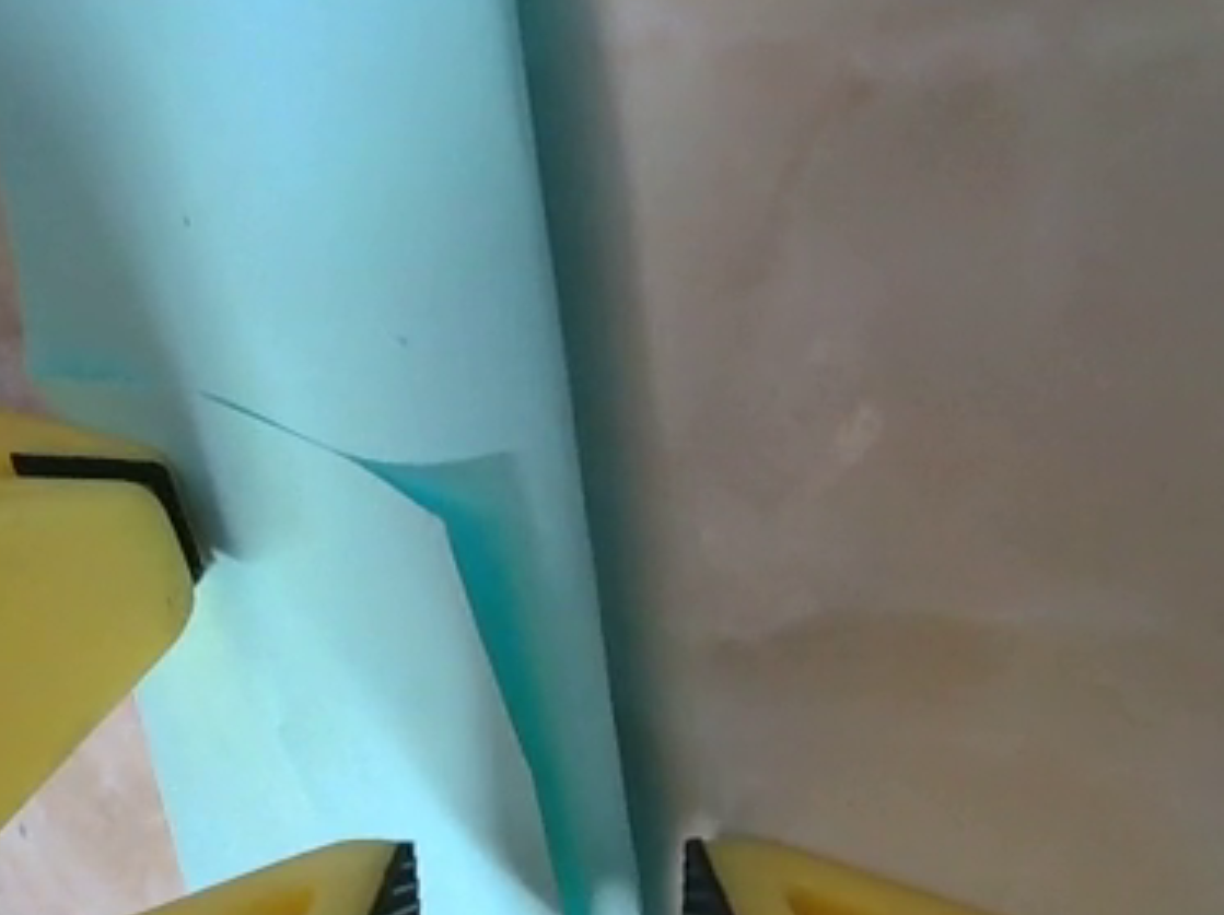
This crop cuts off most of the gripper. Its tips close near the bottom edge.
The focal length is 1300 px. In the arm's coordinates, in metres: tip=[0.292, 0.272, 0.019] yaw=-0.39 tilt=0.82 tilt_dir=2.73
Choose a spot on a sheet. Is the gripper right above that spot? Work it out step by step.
Sheet: pixel (251, 106)
Spot straight below the gripper: (626, 848)
Error right in the picture ~ -0.040 m
Error up in the picture ~ 0.051 m
Picture right, in the arm's axes = (cos(yaw), sin(yaw)) = (cos(-0.39), sin(-0.39)) = (0.925, -0.380)
Picture up, in the arm's axes = (-sin(yaw), cos(yaw)) = (0.380, 0.925)
Move = error right * picture right + error up * picture up = -0.040 * (0.925, -0.380) + 0.051 * (0.380, 0.925) = (-0.018, 0.062) m
Target = tip + move = (0.292, 0.272) + (-0.018, 0.062) = (0.274, 0.334) m
Length of the move = sqrt((-0.018)**2 + 0.062**2) = 0.065 m
Lined up (within 0.02 m)? 0.065 >= 0.02, so no
